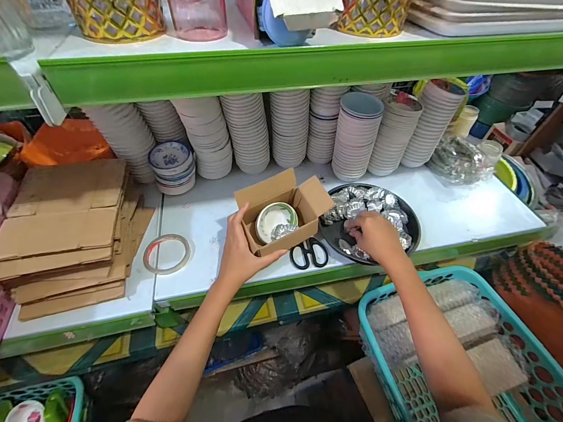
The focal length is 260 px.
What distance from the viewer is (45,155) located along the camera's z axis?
0.575m

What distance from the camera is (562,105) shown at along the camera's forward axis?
165.8 cm

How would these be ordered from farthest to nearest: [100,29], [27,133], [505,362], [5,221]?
[27,133] → [505,362] → [5,221] → [100,29]

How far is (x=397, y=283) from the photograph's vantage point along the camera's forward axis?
454 mm

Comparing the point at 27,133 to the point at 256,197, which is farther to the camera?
the point at 27,133

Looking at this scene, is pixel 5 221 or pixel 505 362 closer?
pixel 5 221

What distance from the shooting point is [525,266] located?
56.8 cm

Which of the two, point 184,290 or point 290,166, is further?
point 290,166

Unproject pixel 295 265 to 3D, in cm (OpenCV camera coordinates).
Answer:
(2.9, 10.9, 51.8)

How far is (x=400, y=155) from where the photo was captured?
647 mm

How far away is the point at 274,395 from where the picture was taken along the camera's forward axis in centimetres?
108.7

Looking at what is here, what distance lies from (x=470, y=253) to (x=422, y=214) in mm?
181

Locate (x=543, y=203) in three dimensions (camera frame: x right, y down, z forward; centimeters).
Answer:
(151.9, -4.6, 149.3)

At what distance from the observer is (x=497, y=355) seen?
1.750 feet

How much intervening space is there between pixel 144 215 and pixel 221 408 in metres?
1.026

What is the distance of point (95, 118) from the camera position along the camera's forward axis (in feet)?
1.682

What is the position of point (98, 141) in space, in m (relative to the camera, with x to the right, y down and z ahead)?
(-0.469, -0.178, 0.659)

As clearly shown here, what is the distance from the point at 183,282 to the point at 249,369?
75.9cm

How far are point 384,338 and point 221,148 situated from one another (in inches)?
21.44

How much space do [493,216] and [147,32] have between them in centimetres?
75.7

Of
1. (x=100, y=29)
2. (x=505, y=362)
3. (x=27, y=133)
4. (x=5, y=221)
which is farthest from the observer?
(x=27, y=133)

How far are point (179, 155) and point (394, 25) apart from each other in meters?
0.482

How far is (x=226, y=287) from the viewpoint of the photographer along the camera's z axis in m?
0.444
